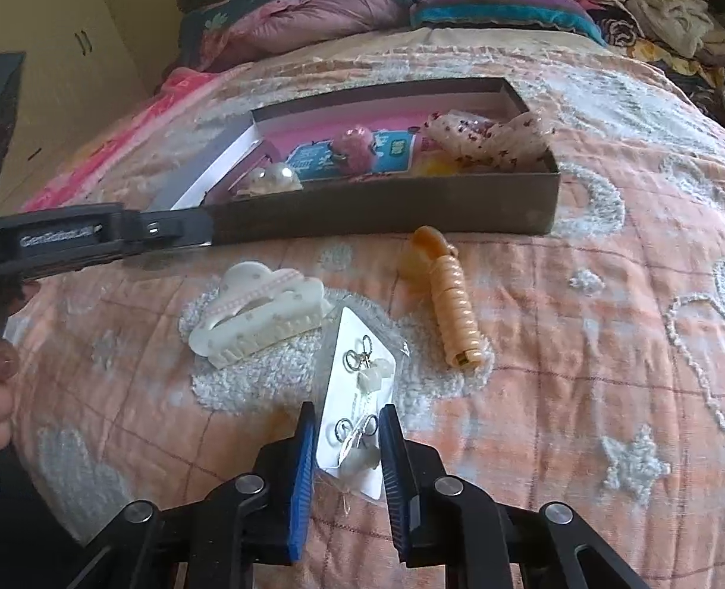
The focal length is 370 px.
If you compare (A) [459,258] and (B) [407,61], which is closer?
(A) [459,258]

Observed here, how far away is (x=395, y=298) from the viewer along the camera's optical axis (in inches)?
7.62

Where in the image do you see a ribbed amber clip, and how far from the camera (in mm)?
(449, 298), 170 mm

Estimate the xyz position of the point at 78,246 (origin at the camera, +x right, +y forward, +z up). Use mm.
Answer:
(-94, 94, 18)

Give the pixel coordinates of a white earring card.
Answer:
[360, 405]

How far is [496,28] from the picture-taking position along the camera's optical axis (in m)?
0.86

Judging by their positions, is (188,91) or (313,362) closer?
(313,362)

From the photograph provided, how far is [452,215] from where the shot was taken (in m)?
0.21

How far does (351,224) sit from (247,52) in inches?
52.42

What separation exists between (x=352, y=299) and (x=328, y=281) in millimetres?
21

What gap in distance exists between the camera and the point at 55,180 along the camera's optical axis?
772 millimetres

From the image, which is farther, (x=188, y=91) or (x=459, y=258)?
(x=188, y=91)

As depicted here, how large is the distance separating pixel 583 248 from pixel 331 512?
19.0 centimetres

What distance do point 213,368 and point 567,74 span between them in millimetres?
629

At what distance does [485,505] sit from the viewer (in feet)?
0.20

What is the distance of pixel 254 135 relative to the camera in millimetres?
405

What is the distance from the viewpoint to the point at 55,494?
16.3cm

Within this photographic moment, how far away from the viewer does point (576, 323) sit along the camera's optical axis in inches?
6.16

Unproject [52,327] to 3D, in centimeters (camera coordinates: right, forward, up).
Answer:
(-30.3, 26.1, -2.5)
